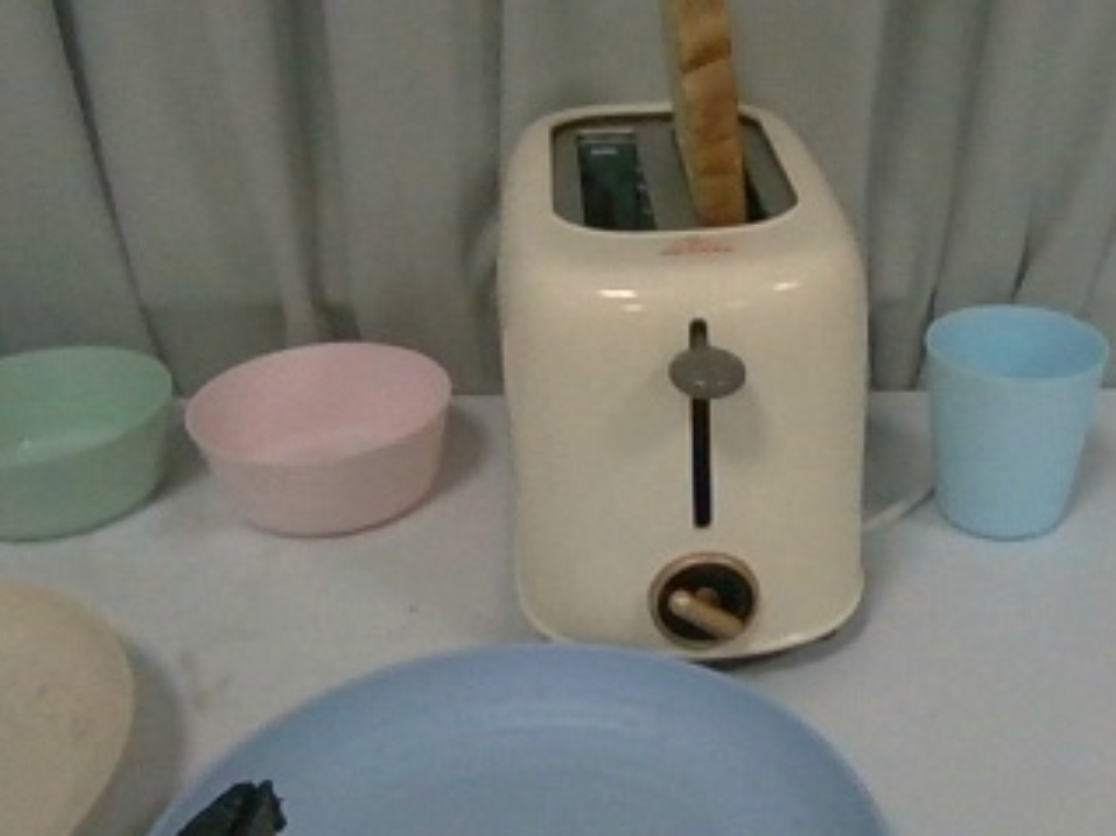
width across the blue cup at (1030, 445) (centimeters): 7
